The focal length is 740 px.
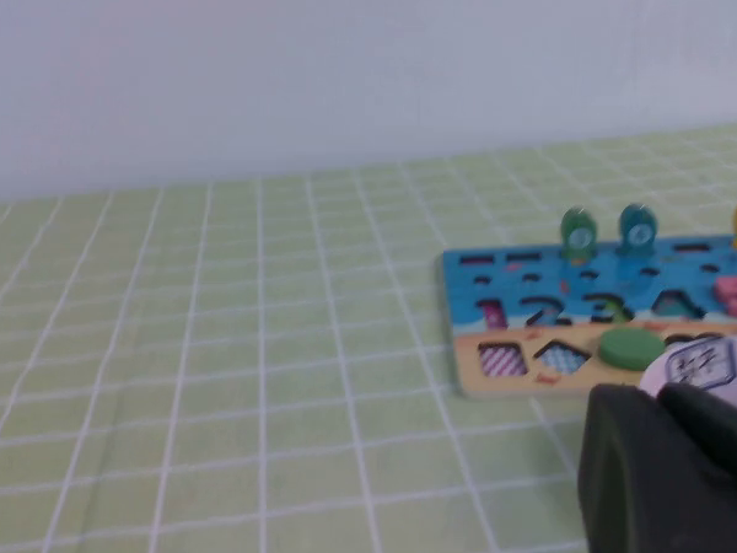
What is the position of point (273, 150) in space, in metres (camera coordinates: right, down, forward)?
(-0.096, -0.127, 0.754)

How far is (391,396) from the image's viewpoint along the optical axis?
0.410 meters

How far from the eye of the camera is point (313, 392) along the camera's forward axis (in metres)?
0.419

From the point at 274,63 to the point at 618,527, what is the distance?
674 millimetres

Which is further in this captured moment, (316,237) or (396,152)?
(396,152)

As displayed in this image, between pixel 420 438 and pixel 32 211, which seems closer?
pixel 420 438

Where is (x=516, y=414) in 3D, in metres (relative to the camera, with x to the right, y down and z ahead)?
(0.077, 0.072, 0.388)

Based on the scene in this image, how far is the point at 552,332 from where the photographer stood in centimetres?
44.7

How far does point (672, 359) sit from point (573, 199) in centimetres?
30.7

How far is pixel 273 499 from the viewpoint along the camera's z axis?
34.7 cm

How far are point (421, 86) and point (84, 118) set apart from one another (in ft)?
1.074

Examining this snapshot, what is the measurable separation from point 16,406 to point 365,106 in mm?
445

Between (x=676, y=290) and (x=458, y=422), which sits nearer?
(x=458, y=422)

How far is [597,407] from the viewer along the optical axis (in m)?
0.113

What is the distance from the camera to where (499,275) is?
1.696 feet

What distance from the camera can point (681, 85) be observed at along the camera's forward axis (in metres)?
0.782

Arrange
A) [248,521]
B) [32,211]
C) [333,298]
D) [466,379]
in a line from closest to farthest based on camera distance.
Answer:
[248,521]
[466,379]
[333,298]
[32,211]

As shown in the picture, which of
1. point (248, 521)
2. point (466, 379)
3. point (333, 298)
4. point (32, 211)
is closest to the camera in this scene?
point (248, 521)

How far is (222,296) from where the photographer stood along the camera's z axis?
1.746ft

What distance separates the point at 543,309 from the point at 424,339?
7.9 centimetres

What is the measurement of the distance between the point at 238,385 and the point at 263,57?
390 mm

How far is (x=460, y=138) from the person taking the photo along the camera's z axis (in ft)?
2.537

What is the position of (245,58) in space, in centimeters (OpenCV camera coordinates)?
(-11.7, -20.6, 71.0)
